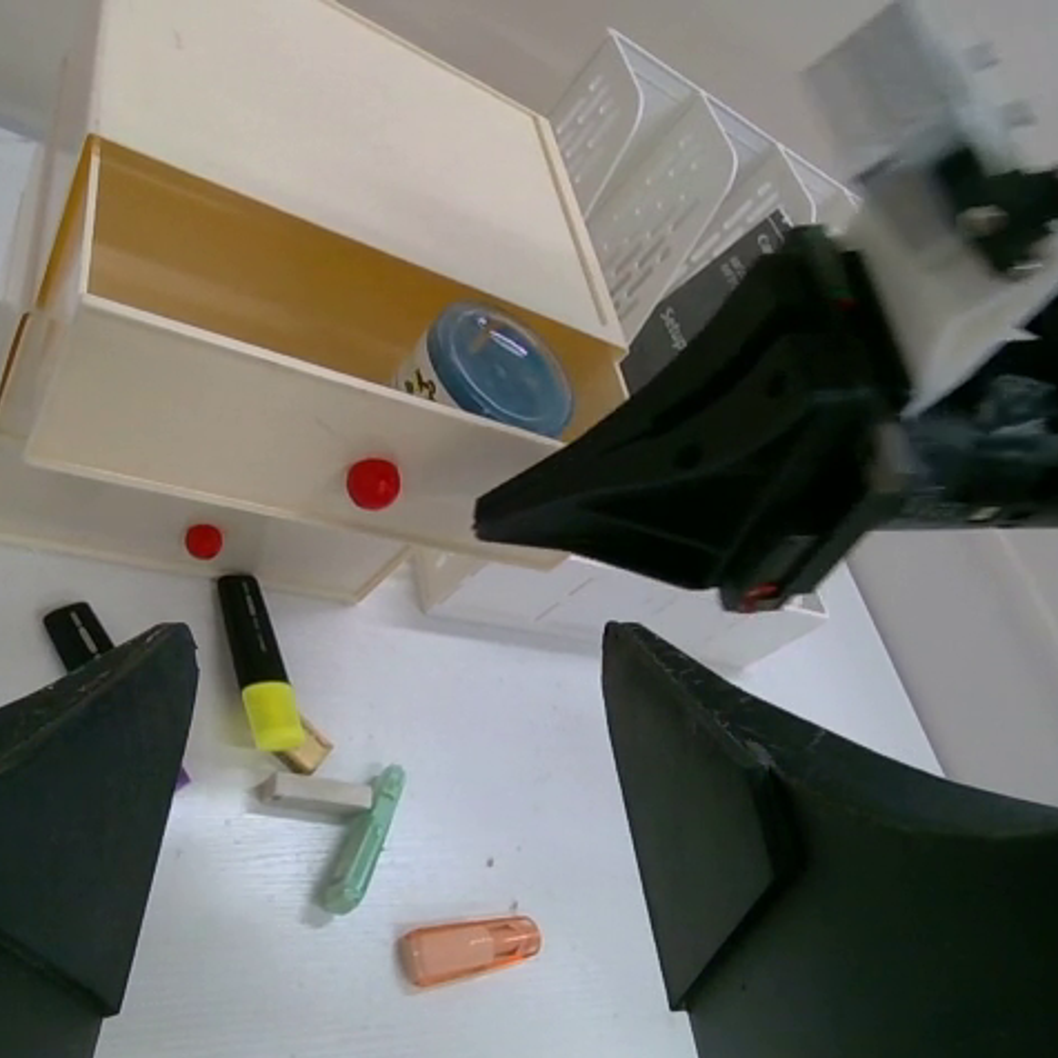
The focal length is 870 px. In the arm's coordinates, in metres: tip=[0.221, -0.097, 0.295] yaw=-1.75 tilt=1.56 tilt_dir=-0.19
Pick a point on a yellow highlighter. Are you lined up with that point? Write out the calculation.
Yellow highlighter: pixel (270, 701)
Going straight down, the gripper lands at: (27, 973)
Error right in the image ~ 0.079 m
Error up in the image ~ 0.131 m
Image right, in the arm's axes = (cos(yaw), sin(yaw)) = (cos(-1.75), sin(-1.75)) = (-0.178, -0.984)
Image up, in the arm's axes = (-sin(yaw), cos(yaw)) = (0.984, -0.178)
Move = error right * image right + error up * image up = 0.079 * (-0.178, -0.984) + 0.131 * (0.984, -0.178) = (0.115, -0.101) m
Goal = tip + move = (0.221, -0.097) + (0.115, -0.101) = (0.336, -0.198) m
Distance to move = sqrt(0.115**2 + (-0.101)**2) = 0.153 m
Lined up (within 0.02 m)? 0.153 >= 0.02, so no
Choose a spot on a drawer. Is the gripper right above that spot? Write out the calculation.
Drawer: pixel (16, 505)
Going straight down, the gripper lands at: (27, 973)
Error right in the image ~ -0.063 m
Error up in the image ~ 0.190 m
Image right, in the arm's axes = (cos(yaw), sin(yaw)) = (cos(-1.75), sin(-1.75)) = (-0.178, -0.984)
Image up, in the arm's axes = (-sin(yaw), cos(yaw)) = (0.984, -0.178)
Move = error right * image right + error up * image up = -0.063 * (-0.178, -0.984) + 0.190 * (0.984, -0.178) = (0.198, 0.028) m
Goal = tip + move = (0.221, -0.097) + (0.198, 0.028) = (0.419, -0.069) m
Distance to move = sqrt(0.198**2 + 0.028**2) = 0.200 m
Lined up (within 0.02 m)? 0.200 >= 0.02, so no
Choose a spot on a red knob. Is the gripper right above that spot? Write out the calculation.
Red knob: pixel (372, 478)
Going straight down, the gripper lands at: (27, 973)
Error right in the image ~ 0.040 m
Error up in the image ~ 0.124 m
Image right, in the arm's axes = (cos(yaw), sin(yaw)) = (cos(-1.75), sin(-1.75)) = (-0.178, -0.984)
Image up, in the arm's axes = (-sin(yaw), cos(yaw)) = (0.984, -0.178)
Move = error right * image right + error up * image up = 0.040 * (-0.178, -0.984) + 0.124 * (0.984, -0.178) = (0.115, -0.061) m
Goal = tip + move = (0.221, -0.097) + (0.115, -0.061) = (0.336, -0.158) m
Distance to move = sqrt(0.115**2 + (-0.061)**2) = 0.130 m
Lined up (within 0.02 m)? 0.130 >= 0.02, so no
